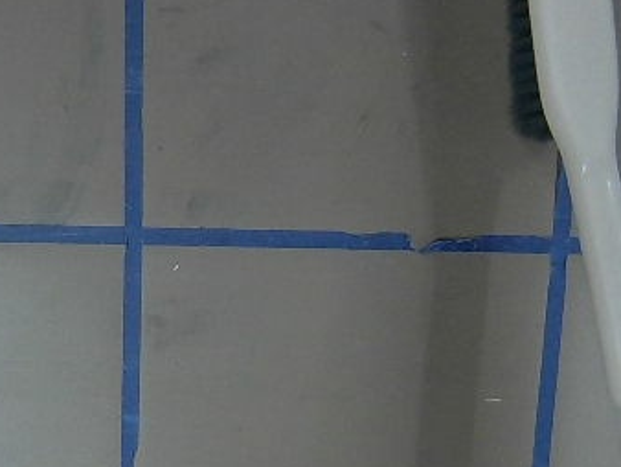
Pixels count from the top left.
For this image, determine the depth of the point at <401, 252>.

484 mm

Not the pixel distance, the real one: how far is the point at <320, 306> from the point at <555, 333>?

136 mm

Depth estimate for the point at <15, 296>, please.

457 mm

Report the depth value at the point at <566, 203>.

494 mm

